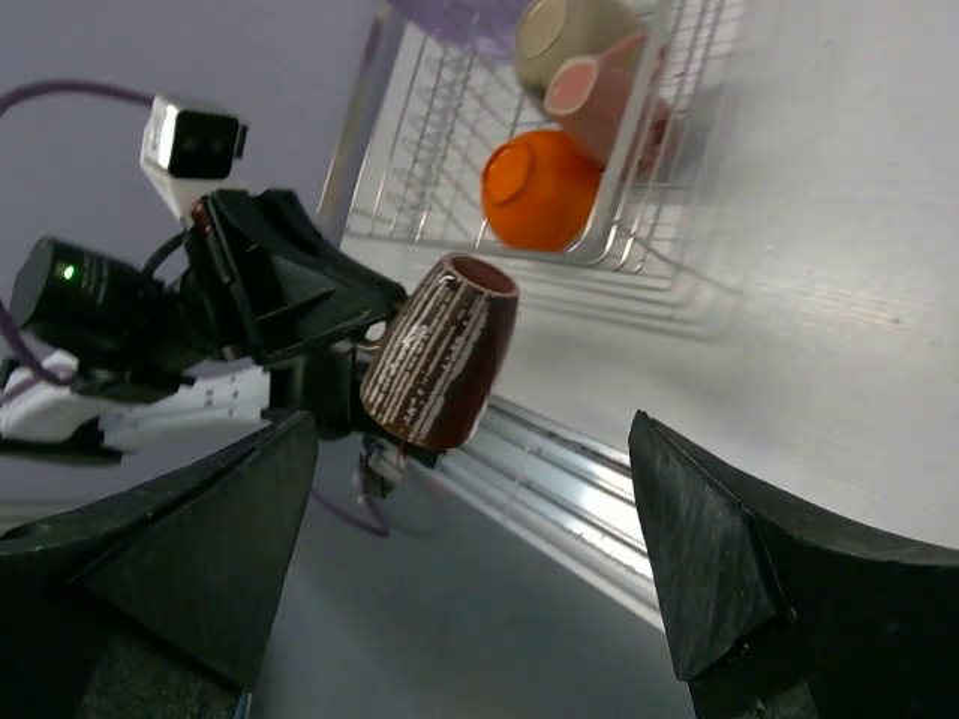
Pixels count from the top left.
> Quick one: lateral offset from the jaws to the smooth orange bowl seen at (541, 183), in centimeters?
4 cm to the right to line up with the smooth orange bowl seen at (541, 183).
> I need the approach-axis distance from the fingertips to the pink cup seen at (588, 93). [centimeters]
Around 31 cm to go.
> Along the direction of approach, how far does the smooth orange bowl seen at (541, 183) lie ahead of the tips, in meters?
Around 0.33 m to go.
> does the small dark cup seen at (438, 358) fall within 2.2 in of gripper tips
no
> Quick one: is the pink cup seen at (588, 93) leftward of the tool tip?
no
